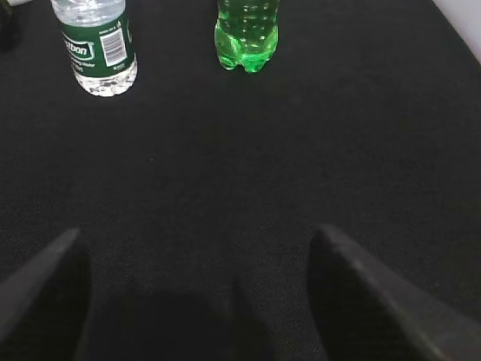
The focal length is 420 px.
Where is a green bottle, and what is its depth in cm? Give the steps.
Location: (249, 21)
Opposite edges: (215, 24), (278, 26)
Size in the image = sqrt((278 - 215)^2 + (26 - 24)^2) = 63 px
Physical size: about 5.6 cm
Depth = focal length * physical size / size in the image = 420 * 5.6 / 63 = 37.3 cm
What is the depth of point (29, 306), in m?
0.08
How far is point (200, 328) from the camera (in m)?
0.26
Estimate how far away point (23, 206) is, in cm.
30.4
